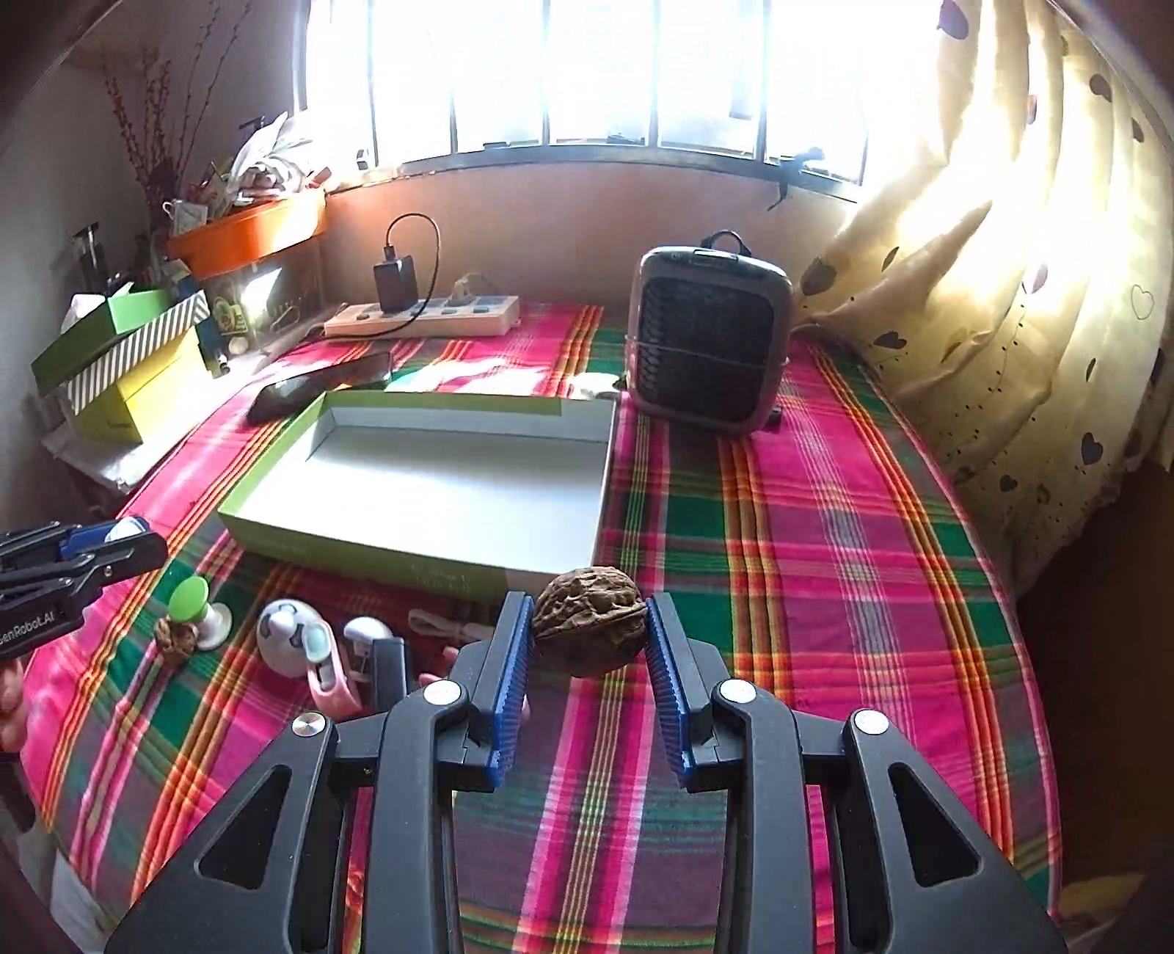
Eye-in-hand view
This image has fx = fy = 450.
Between the walnut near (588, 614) and the green box near (454, 494), which one is actually smaller?
Answer:
walnut
Which side is the small dark heater on compared to the green box near (454, 494) in the image, right or left?
Answer:
right
On screen, relative to the small dark heater, is the green box near (454, 494) up or down?
Answer:
down
